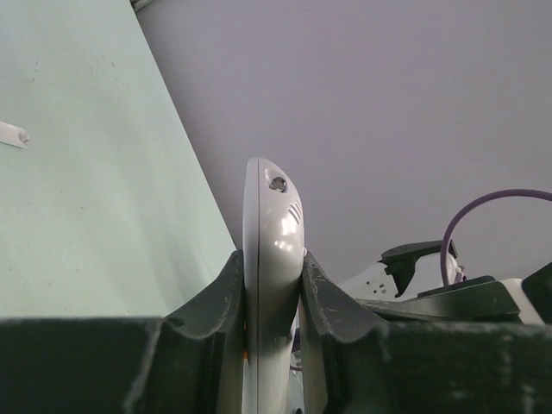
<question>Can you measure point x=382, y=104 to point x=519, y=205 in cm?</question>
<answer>37.5</answer>
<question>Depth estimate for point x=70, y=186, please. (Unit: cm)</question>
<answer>44.8</answer>
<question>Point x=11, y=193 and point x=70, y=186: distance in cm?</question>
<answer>8.0</answer>
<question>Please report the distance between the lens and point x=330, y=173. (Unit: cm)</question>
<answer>81.9</answer>
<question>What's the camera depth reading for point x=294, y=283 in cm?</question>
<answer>11.2</answer>
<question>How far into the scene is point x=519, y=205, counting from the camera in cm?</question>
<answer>73.6</answer>
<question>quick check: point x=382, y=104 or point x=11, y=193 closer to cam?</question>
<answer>point x=11, y=193</answer>
